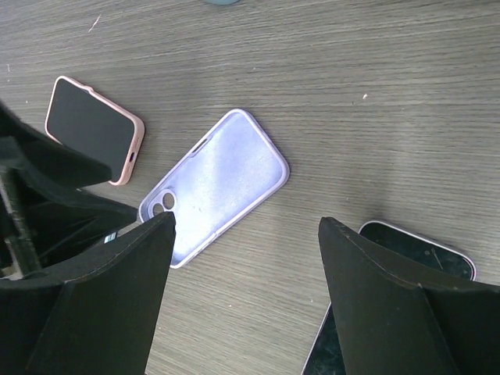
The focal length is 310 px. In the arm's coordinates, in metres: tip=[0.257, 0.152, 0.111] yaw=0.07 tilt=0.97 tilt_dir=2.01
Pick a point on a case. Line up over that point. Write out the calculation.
Case: at (235, 167)
Where the gripper would land: (307, 211)
Gap right in the image ~ -0.064 m
Gap up in the image ~ 0.036 m
Image right, in the arm's axes = (cos(yaw), sin(yaw)) = (cos(0.07), sin(0.07)) = (0.998, 0.070)
Image up, in the arm's axes = (-sin(yaw), cos(yaw)) = (-0.070, 0.998)
Move = gap right * image right + gap up * image up = -0.064 * (0.998, 0.070) + 0.036 * (-0.070, 0.998) = (-0.066, 0.031) m
Goal = tip + move = (0.257, 0.152) + (-0.066, 0.031) = (0.191, 0.183) m
Distance to move = sqrt((-0.066)**2 + 0.031**2) = 0.073 m
Already lined up (within 0.02 m)? 0.073 >= 0.02, so no
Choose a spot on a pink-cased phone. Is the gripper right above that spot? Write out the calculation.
Pink-cased phone: at (122, 173)
Where the gripper would land: (307, 211)
Gap right in the image ~ -0.189 m
Gap up in the image ~ 0.032 m
Image right, in the arm's axes = (cos(yaw), sin(yaw)) = (cos(0.07), sin(0.07)) = (0.998, 0.070)
Image up, in the arm's axes = (-sin(yaw), cos(yaw)) = (-0.070, 0.998)
Move = gap right * image right + gap up * image up = -0.189 * (0.998, 0.070) + 0.032 * (-0.070, 0.998) = (-0.191, 0.019) m
Goal = tip + move = (0.257, 0.152) + (-0.191, 0.019) = (0.066, 0.171) m
Distance to move = sqrt((-0.191)**2 + 0.019**2) = 0.192 m
Lined up (within 0.02 m)? 0.192 >= 0.02, so no
